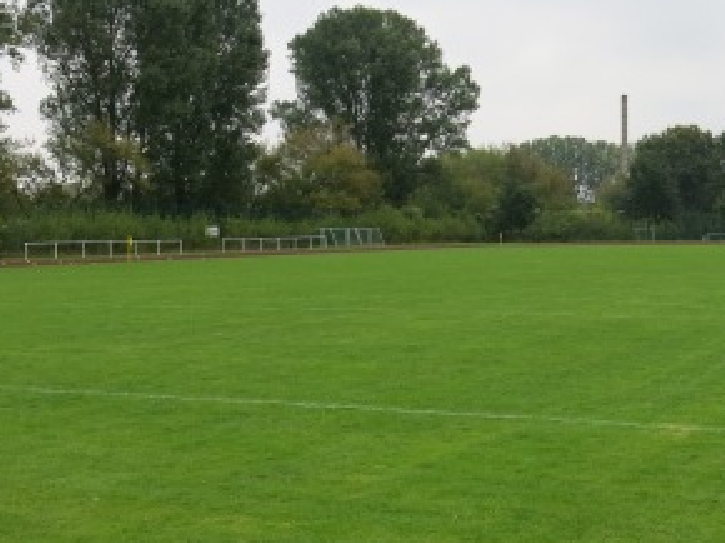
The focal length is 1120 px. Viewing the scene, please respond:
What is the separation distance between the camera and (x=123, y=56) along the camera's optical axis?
65.3 meters

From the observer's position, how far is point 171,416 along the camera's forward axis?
9.89m

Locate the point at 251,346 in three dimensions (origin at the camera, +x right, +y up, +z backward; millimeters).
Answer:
(-1437, -992, -15043)

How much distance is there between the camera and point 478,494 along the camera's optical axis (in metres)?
6.81

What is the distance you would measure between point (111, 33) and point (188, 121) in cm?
626

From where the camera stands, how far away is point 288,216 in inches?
2929

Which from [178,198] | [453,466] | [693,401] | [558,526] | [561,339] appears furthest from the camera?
[178,198]

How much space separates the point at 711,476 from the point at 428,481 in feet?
6.06

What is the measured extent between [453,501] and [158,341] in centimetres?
977

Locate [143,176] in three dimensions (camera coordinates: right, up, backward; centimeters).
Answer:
(-1203, 529, -6455)

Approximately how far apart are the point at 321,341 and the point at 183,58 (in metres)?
51.2

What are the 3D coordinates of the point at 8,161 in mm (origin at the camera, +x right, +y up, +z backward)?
(-16811, 5282, -56523)

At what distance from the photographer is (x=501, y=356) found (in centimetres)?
1338

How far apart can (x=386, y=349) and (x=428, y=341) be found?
98 centimetres

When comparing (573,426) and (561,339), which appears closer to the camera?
(573,426)

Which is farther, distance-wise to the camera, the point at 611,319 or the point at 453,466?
the point at 611,319

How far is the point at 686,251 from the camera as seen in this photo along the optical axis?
188 feet

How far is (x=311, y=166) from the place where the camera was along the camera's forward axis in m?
77.6

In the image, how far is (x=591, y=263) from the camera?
4165 centimetres

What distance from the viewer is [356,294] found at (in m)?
25.1

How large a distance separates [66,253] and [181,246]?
828cm

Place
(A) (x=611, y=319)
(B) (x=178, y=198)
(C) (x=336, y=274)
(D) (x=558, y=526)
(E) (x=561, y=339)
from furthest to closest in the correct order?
1. (B) (x=178, y=198)
2. (C) (x=336, y=274)
3. (A) (x=611, y=319)
4. (E) (x=561, y=339)
5. (D) (x=558, y=526)

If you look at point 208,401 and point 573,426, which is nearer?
point 573,426
